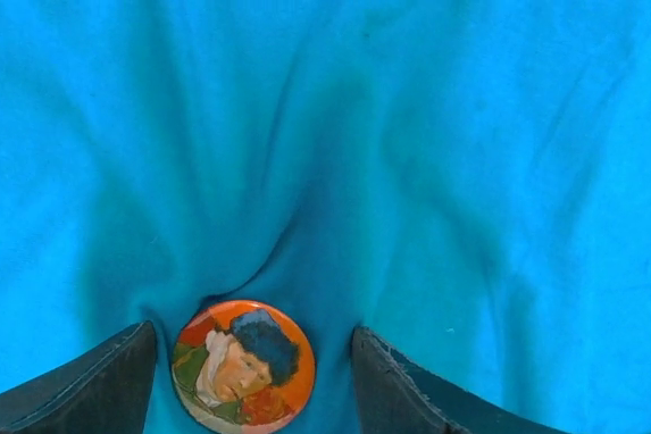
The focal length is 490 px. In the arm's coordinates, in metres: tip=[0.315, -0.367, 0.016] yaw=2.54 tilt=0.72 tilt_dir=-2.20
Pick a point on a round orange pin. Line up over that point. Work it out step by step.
Round orange pin: at (242, 358)
Where the gripper would land: (251, 334)
Offset right in the picture ≈ -0.002 m
Offset up in the picture ≈ -0.006 m
Picture right, in the arm's axes = (cos(yaw), sin(yaw)) = (cos(2.54), sin(2.54)) = (-0.824, 0.566)
Picture up, in the arm's axes = (-sin(yaw), cos(yaw)) = (-0.566, -0.824)
Move = offset right × picture right + offset up × picture up = -0.002 × (-0.824, 0.566) + (-0.006) × (-0.566, -0.824) = (0.005, 0.004) m
Goal = tip + move = (0.315, -0.367) + (0.005, 0.004) = (0.320, -0.363) m
Length of the move = √(0.005² + 0.004²) = 0.006 m
Lined up already (within 0.02 m)? 0.006 < 0.02, so yes
